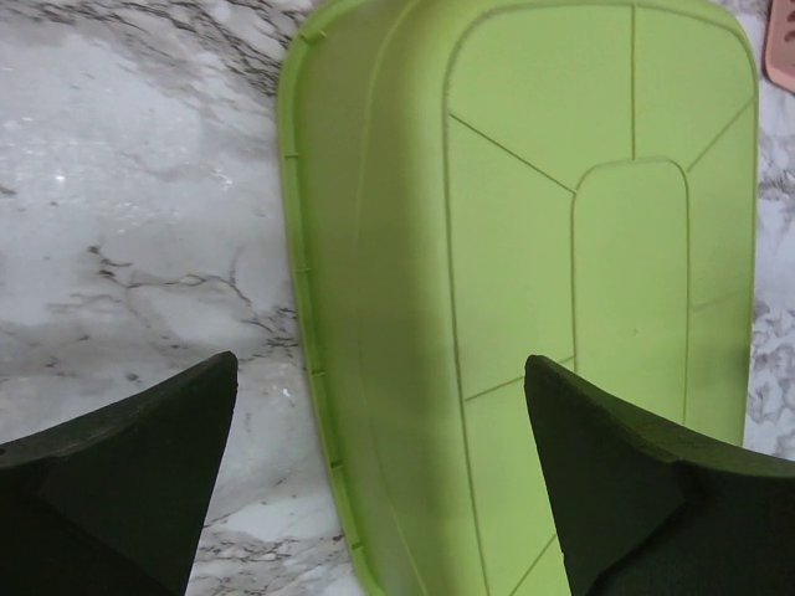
**Question:** Operator check: the green tray near x=519, y=179 left or right of TCP?
**Answer:** right

**Question:** Along the approach direction, how far is the green tray near x=519, y=179 past the fingertips?
**Answer:** 0.075 meters

